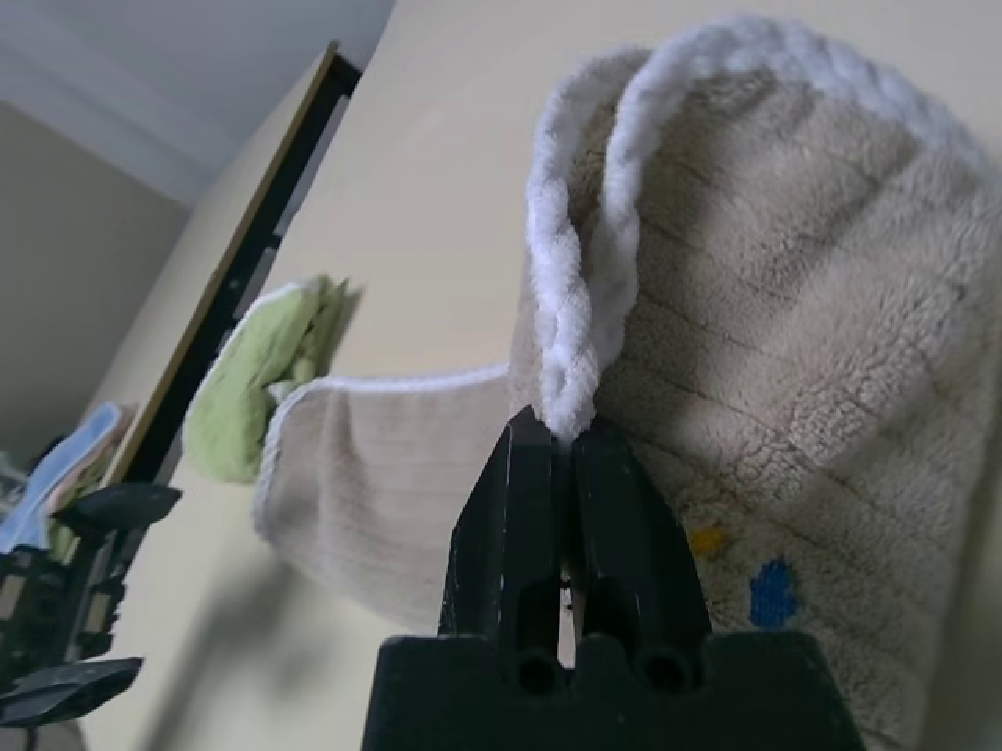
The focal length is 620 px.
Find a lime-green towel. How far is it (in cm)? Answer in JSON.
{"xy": [273, 352], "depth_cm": 44.7}
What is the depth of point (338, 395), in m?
0.388
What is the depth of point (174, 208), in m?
2.458
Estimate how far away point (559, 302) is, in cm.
11.1
